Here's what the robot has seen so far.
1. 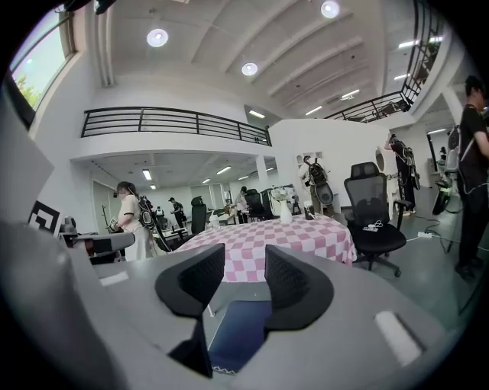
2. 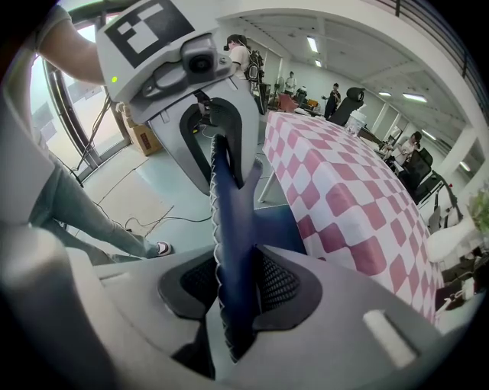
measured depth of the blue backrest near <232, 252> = 0.1 m
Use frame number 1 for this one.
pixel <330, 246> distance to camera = 0.5 m
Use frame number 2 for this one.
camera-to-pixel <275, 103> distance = 3.8 m
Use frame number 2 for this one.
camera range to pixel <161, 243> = 0.7 m
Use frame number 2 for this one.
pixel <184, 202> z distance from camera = 1.0 m
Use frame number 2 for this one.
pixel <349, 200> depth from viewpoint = 0.2 m
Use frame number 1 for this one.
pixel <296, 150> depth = 3.6 m
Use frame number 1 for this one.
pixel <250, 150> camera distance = 3.8 m
